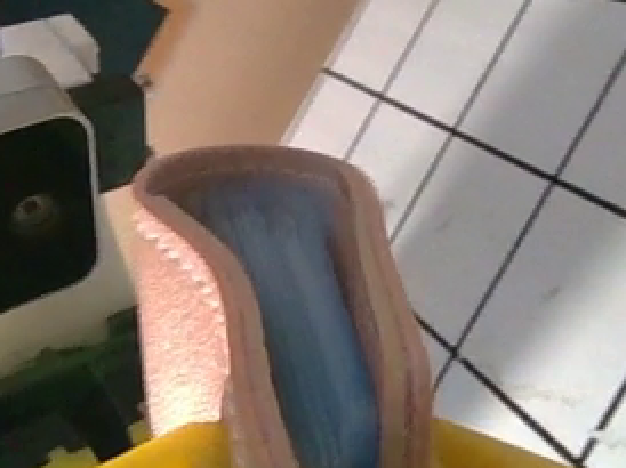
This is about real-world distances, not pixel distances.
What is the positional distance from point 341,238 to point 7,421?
0.357 ft

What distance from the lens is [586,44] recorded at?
470 mm

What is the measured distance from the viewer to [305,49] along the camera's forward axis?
77.4 cm

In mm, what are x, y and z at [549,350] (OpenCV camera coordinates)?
(106, 51, 413)

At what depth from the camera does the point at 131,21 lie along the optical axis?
2.399 feet

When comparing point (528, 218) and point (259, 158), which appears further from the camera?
point (528, 218)

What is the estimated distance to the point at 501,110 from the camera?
508 mm

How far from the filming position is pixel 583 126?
448 millimetres

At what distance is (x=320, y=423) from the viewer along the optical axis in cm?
8.0

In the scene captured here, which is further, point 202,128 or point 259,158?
point 202,128

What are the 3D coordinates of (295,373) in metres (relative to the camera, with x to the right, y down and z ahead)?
(-0.002, 0.012, 0.084)

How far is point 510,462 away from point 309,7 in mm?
728

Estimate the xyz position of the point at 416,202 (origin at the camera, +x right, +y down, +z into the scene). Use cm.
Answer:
(6.2, -2.0, 54.1)

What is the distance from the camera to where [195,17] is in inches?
29.41

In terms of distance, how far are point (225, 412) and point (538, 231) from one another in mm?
387

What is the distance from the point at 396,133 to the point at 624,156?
19.6 centimetres

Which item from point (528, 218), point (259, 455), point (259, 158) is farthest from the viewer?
point (528, 218)

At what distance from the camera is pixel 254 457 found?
0.07 m

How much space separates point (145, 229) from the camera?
0.11m

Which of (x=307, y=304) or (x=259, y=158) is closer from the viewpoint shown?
(x=307, y=304)

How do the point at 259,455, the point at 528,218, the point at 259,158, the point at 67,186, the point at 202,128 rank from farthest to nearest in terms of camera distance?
1. the point at 202,128
2. the point at 528,218
3. the point at 67,186
4. the point at 259,158
5. the point at 259,455
